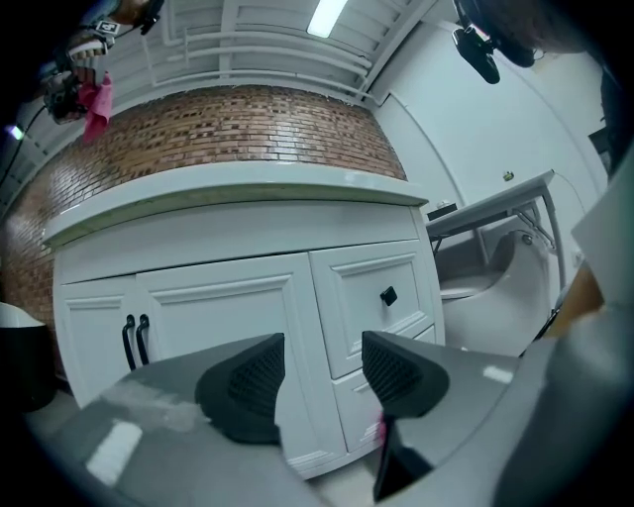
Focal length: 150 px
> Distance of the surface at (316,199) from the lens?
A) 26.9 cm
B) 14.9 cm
A
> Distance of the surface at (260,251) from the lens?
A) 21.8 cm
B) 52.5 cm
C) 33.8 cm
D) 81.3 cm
A
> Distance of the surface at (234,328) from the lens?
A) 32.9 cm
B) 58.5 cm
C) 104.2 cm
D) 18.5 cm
D
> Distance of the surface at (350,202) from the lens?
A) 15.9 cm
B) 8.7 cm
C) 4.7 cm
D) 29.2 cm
D
